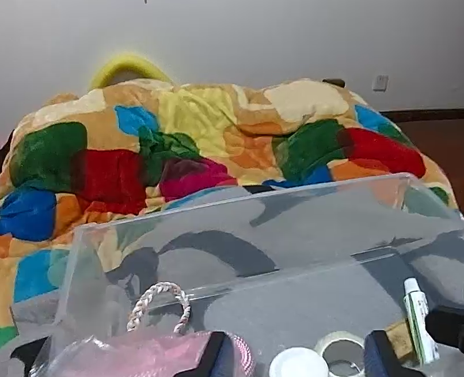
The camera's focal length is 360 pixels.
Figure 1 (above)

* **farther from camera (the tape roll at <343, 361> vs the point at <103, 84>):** The point at <103, 84>.
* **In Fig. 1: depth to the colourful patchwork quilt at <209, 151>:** 74.9 centimeters.
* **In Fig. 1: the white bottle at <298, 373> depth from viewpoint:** 14.8 centimeters.
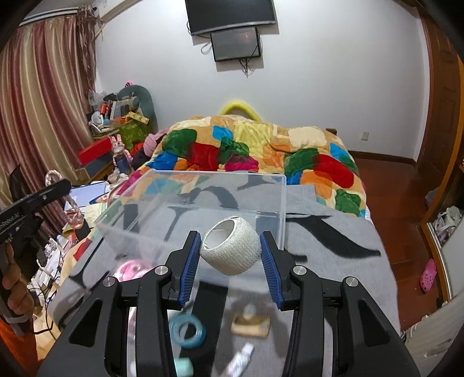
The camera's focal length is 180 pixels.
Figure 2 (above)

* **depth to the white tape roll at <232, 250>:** 10.3 centimeters.
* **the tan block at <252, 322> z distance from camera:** 15.1 centimeters.
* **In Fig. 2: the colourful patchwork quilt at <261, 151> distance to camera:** 77.4 centimeters.
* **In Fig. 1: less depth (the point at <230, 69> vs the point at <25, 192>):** The point at <25, 192>.
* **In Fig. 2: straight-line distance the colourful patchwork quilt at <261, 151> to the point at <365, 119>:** 140.5 centimeters.
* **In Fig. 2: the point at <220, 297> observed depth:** 19.1 centimeters.
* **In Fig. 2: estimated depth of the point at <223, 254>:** 10.3 centimeters.
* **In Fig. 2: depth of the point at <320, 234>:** 24.7 centimeters.
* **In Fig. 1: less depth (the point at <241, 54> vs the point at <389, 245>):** The point at <389, 245>.
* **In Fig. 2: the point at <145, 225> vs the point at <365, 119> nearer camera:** The point at <145, 225>.
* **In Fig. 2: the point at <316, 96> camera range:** 129.8 centimeters.
